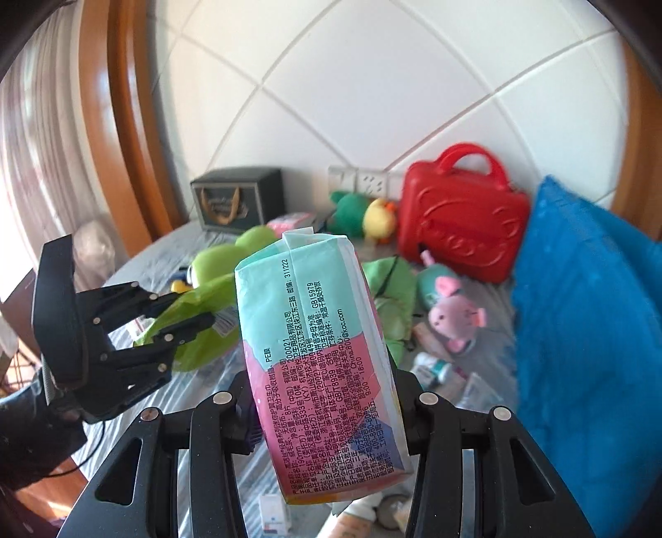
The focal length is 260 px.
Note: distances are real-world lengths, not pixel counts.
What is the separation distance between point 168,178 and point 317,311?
38.02 inches

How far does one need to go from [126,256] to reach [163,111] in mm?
962

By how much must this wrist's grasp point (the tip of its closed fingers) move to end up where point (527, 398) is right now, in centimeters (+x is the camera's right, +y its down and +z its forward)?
(24.2, 10.3, 8.4)

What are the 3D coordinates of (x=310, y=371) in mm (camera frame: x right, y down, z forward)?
(-5, 29, 80)

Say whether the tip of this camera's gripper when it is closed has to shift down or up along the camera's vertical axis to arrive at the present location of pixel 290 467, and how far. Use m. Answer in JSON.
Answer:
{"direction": "down", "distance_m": 0.024}

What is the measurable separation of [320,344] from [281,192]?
69.6 cm

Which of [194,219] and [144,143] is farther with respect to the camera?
[194,219]

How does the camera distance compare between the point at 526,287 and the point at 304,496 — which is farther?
the point at 526,287

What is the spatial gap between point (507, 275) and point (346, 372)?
561mm

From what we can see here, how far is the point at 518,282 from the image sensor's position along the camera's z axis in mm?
359

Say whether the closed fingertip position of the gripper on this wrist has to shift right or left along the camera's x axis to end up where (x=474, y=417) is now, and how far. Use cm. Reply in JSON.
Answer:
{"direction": "right", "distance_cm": 5.2}

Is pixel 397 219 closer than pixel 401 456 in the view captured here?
No

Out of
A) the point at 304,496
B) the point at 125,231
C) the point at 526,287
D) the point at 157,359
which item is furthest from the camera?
the point at 125,231

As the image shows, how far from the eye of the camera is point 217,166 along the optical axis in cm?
73.4

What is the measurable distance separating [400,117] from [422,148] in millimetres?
94

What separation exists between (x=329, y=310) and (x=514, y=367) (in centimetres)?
45.5

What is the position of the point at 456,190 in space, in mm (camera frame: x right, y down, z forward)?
(252, -177, 425)

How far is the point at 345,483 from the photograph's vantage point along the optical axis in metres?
0.06

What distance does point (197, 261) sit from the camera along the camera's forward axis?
17.60 inches

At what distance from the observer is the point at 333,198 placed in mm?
664

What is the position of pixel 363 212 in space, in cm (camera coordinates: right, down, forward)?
(9.1, -17.4, 61.0)

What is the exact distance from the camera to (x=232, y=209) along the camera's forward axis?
26.28 inches

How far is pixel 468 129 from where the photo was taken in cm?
45.6

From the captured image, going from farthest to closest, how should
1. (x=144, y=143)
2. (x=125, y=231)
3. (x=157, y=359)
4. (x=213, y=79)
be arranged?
(x=125, y=231) > (x=144, y=143) > (x=213, y=79) > (x=157, y=359)

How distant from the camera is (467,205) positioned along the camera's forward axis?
0.43 metres

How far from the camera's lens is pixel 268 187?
642mm

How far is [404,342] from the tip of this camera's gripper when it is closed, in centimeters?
30.0
